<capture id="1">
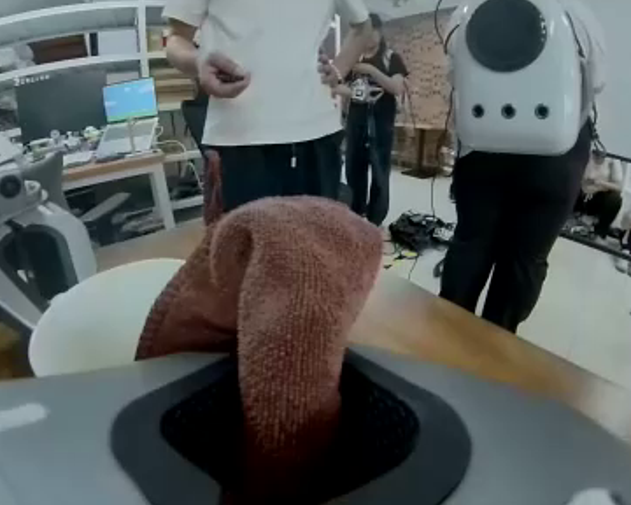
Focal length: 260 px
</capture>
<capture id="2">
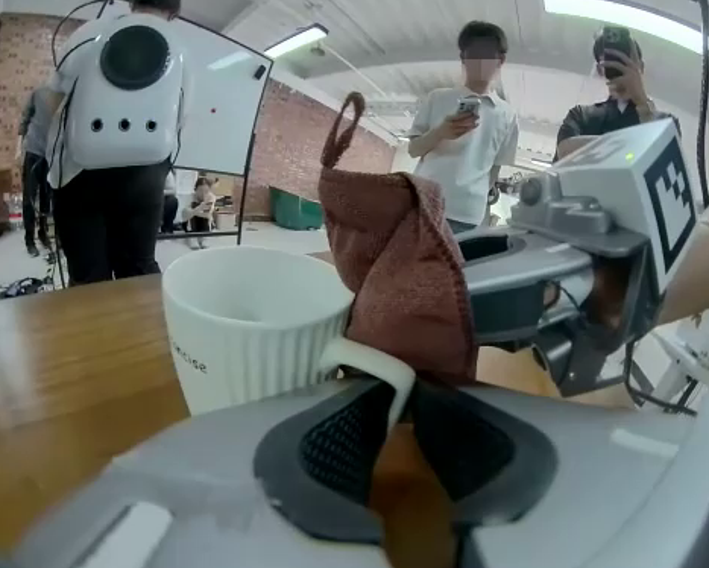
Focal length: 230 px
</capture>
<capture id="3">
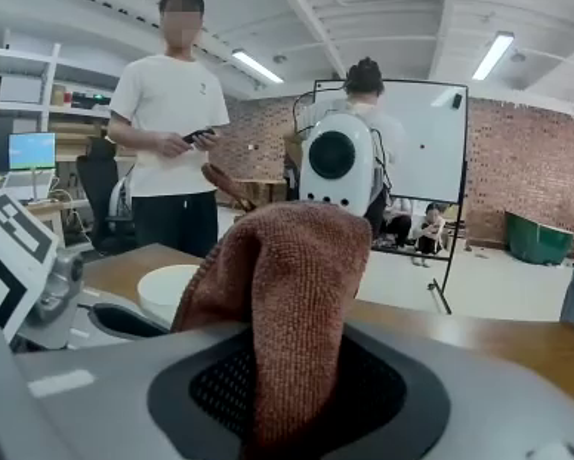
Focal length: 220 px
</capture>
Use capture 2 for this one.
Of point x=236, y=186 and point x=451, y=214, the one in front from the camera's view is point x=451, y=214.
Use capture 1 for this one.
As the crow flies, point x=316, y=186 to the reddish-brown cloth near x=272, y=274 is sixty-four centimetres.
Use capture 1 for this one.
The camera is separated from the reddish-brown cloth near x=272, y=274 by eight centimetres.
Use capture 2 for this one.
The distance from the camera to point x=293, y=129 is three hundred fifty-six centimetres.
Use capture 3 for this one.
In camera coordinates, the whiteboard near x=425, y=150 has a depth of one hundred thirty-eight centimetres.
